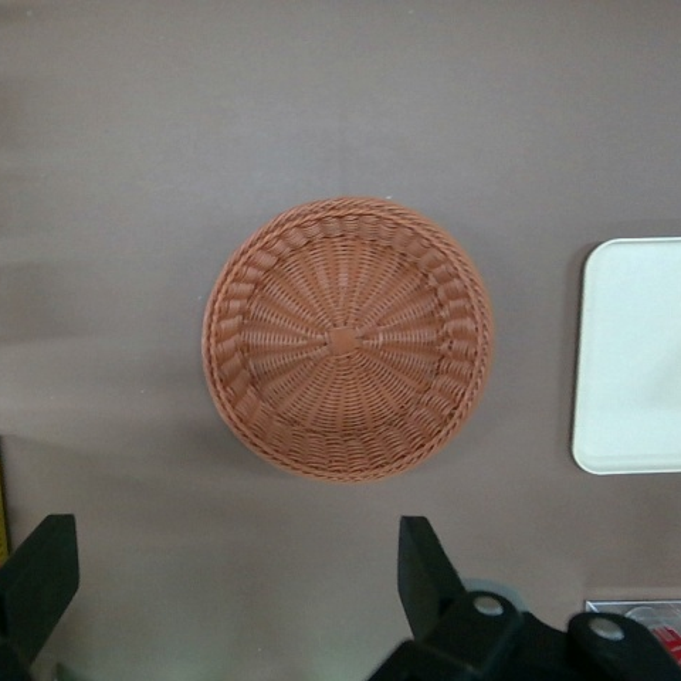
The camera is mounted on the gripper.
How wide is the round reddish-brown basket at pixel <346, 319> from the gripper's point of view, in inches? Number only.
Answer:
11.4
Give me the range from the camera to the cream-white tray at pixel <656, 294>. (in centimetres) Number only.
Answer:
59.7
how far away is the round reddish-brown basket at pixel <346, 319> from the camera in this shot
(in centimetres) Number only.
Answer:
59.7
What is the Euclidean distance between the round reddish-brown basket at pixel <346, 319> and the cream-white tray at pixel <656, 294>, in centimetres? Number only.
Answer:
33.9
